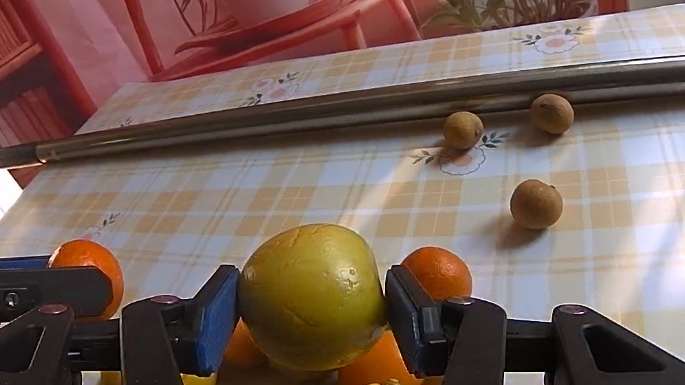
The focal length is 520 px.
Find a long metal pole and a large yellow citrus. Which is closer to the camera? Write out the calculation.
Long metal pole: at (346, 106), depth: about 39.1 cm
Large yellow citrus: at (311, 311), depth: about 11.4 cm
Depths: 11.4 < 39.1
Closer to the camera: large yellow citrus
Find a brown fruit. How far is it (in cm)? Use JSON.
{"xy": [537, 202], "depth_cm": 25.0}
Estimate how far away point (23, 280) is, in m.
0.150
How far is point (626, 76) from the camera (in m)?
0.294
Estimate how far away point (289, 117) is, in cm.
41.4
